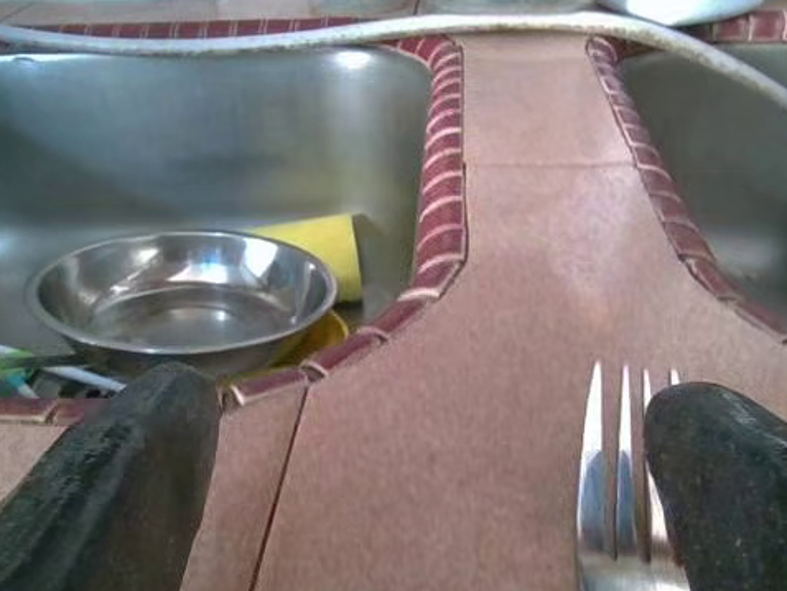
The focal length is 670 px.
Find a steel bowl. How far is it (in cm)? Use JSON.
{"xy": [218, 302], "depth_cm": 35.9}
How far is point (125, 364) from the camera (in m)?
0.295
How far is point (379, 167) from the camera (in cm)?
42.7
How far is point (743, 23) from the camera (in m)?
0.376
